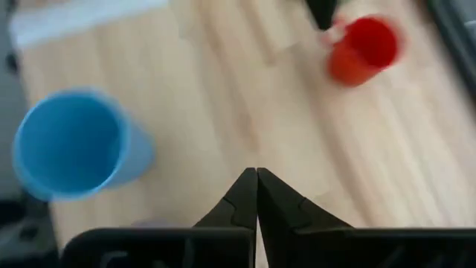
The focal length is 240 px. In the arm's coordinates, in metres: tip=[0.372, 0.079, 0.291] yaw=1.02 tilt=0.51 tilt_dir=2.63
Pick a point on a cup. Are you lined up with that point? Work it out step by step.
Cup: pixel (364, 53)
Spot straight below the gripper: (247, 173)
Gap right in the picture ≈ 0.206 m
Gap up in the picture ≈ 0.210 m
Picture right, in the arm's axes = (cos(yaw), sin(yaw)) = (cos(1.02), sin(1.02)) = (0.523, 0.852)
Picture up, in the arm's axes = (-sin(yaw), cos(yaw)) = (-0.852, 0.523)
Move = gap right · picture right + gap up · picture up = 0.206 · (0.523, 0.852) + 0.210 · (-0.852, 0.523) = (-0.071, 0.285) m
New position = tip + move = (0.372, 0.079) + (-0.071, 0.285) = (0.301, 0.364) m
Length of the move = √((-0.071)² + 0.285²) = 0.294 m
Lined up (within 0.02 m)? 0.294 ≥ 0.02, so no
